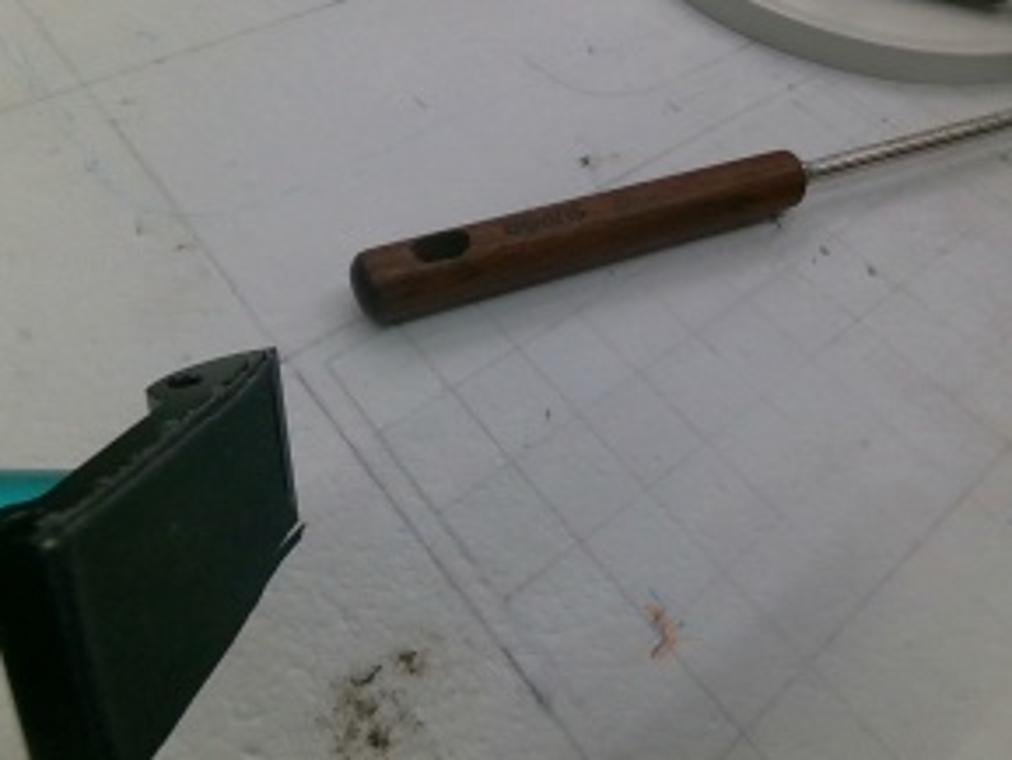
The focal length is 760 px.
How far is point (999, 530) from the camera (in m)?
0.17
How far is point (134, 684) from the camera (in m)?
0.06
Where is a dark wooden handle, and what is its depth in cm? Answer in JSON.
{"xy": [460, 264], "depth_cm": 18.4}
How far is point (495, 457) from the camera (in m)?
0.17
